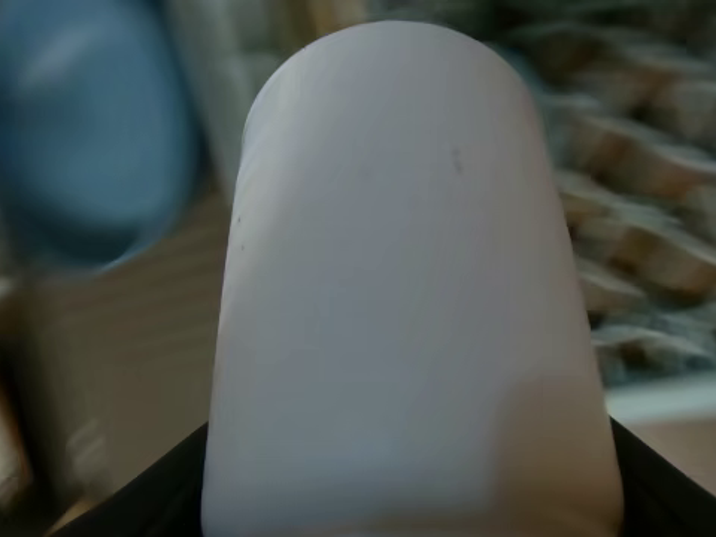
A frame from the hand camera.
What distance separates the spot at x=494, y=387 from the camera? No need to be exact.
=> approximately 66 millimeters
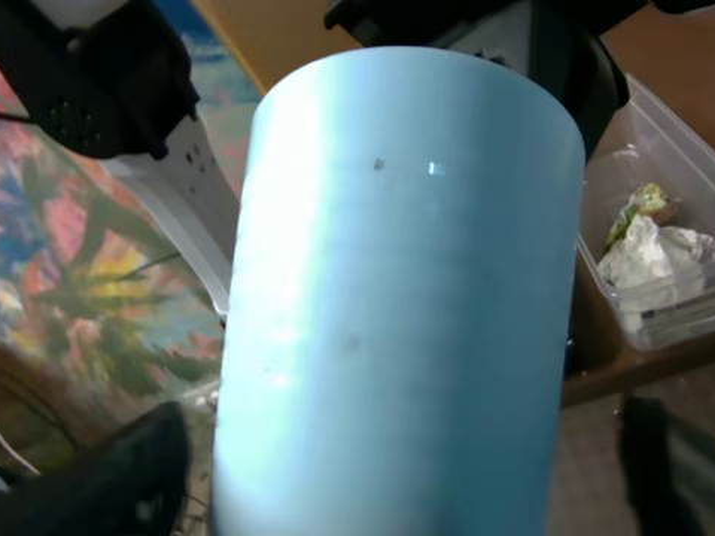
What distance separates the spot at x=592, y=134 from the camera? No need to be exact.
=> approximately 144 millimeters
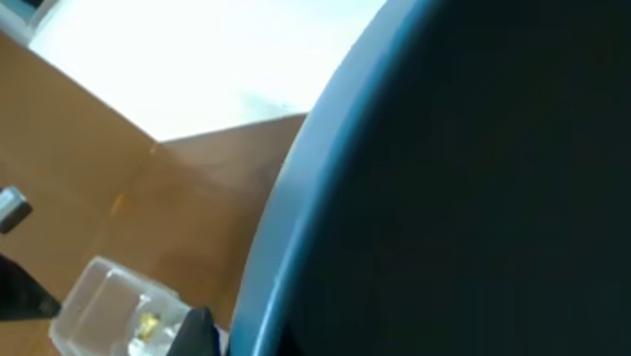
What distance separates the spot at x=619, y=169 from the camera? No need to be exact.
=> approximately 144 millimeters
